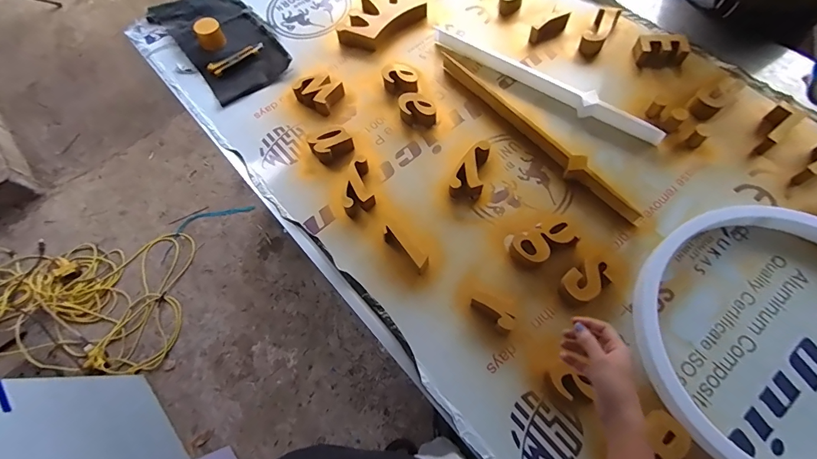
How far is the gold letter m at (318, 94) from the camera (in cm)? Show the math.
Opposite edges: (298, 80), (337, 102)
Physical size ≈ 11.2 cm
Apparent size = √((337 - 298)² + (102 - 80)²) = 45 px
Focal length ≈ 400 px
Distance = focal length × physical size / apparent size = 400 × 11.2 / 45 = 99.6 cm
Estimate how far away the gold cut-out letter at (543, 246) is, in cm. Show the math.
Opposite edges: (512, 257), (569, 224)
Physical size ≈ 13.2 cm
Apparent size = √((569 - 512)² + (257 - 224)²) = 66 px
Distance = focal length × physical size / apparent size = 400 × 13.2 / 66 = 80.0 cm
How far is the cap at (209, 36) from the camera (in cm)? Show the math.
Opposite edges: (201, 18), (217, 50)
Physical size ≈ 9.7 cm
Apparent size = √((217 - 201)² + (50 - 18)²) = 36 px
Distance = focal length × physical size / apparent size = 400 × 9.7 / 36 = 107.8 cm
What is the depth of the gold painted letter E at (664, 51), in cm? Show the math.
Opposite edges: (632, 51), (690, 51)
Physical size ≈ 14.6 cm
Apparent size = 690 - 632 = 58 px
Distance = focal length × physical size / apparent size = 400 × 14.6 / 58 = 100.7 cm
